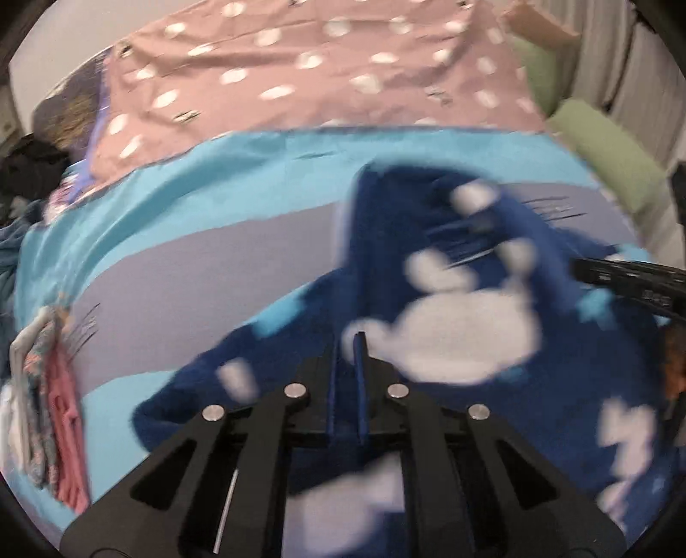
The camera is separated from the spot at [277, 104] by 43 centimeters.
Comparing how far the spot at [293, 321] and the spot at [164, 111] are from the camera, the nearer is the spot at [293, 321].
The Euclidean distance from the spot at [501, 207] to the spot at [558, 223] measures 14 centimeters.
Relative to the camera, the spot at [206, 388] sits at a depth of 10 centimeters.
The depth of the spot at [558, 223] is 23 centimeters.
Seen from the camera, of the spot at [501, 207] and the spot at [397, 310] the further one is the spot at [501, 207].
